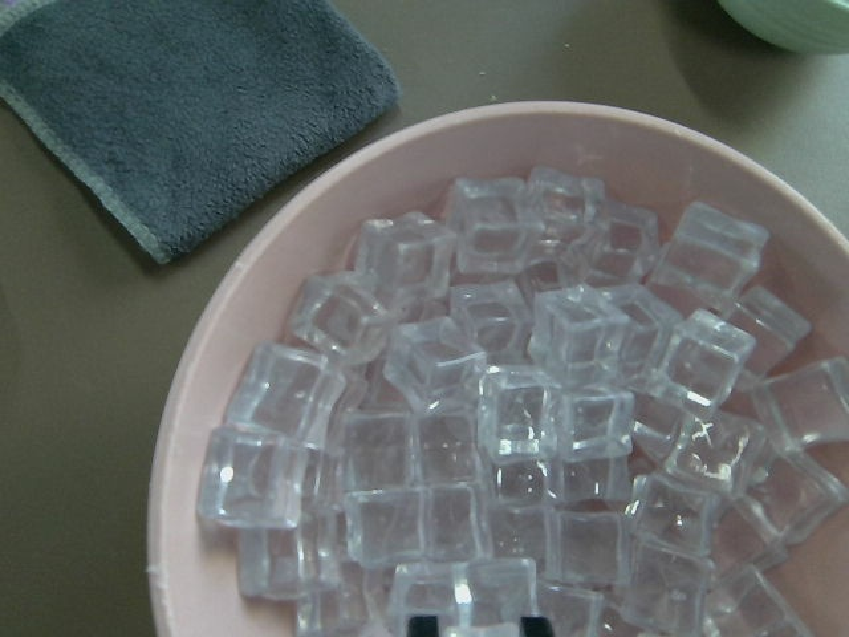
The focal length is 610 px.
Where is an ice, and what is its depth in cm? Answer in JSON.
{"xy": [252, 477], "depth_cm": 15.8}
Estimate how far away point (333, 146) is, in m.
0.251
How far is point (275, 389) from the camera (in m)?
0.165
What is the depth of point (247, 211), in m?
0.245
